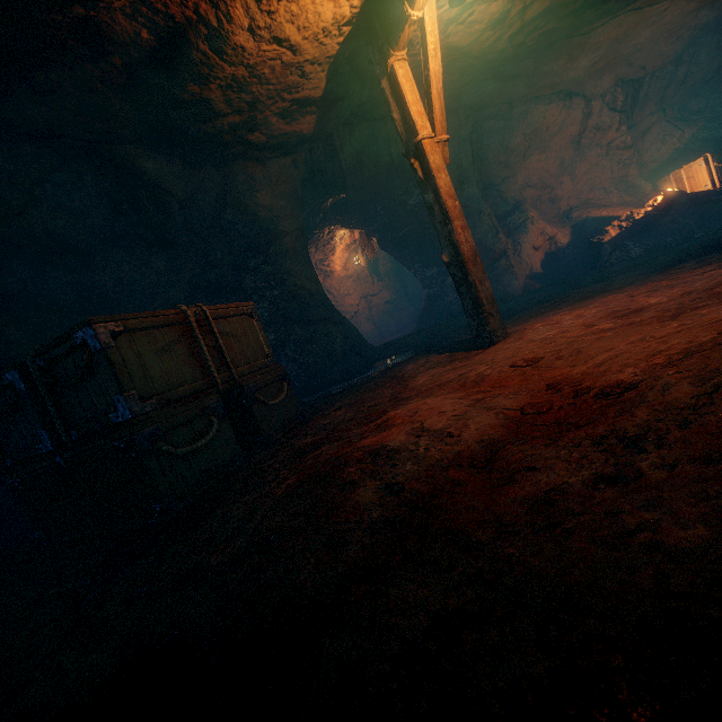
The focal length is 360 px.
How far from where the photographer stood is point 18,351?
17.8 feet

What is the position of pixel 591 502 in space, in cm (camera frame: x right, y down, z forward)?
(84, 51, 131)

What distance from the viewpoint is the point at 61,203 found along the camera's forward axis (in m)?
5.86

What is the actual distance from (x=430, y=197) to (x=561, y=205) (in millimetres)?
10615

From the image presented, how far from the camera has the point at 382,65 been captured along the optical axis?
4875mm

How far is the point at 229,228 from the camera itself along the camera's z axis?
7898 mm

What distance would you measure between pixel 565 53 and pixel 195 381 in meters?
10.9

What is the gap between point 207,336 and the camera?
3.79 meters

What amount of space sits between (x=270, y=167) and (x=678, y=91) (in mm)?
13216

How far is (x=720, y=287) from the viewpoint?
325cm

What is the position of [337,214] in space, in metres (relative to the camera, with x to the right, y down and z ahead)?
(-0.83, -5.24, 12.95)

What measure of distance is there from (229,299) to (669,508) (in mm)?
8474

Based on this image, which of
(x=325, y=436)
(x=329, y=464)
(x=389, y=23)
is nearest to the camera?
(x=329, y=464)

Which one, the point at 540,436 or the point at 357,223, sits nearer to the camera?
the point at 540,436

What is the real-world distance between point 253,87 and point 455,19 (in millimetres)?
3282

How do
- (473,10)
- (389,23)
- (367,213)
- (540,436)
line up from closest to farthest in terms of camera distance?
(540,436)
(389,23)
(473,10)
(367,213)

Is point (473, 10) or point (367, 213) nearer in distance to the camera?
point (473, 10)

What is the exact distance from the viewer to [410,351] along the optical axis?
8.52 m

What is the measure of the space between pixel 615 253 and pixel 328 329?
8222 millimetres

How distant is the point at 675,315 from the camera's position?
9.50ft

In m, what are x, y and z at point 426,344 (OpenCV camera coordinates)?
(1.61, -0.40, 8.82)

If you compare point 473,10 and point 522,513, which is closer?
point 522,513

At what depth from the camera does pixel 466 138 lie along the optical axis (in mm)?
9633
